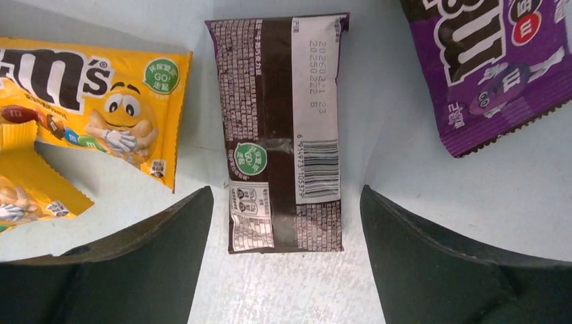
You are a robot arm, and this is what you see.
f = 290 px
Pulling the yellow packet at (100, 94) to centre it in the picture: is the trailing edge its right or left side? left
Suppose someone pokes the yellow packet at (100, 94) so it slides right in the picture; does it go away from the centre or toward the centre of the frame? toward the centre
Is the purple packet at (491, 43) closer to the image's left edge than to its right edge? no
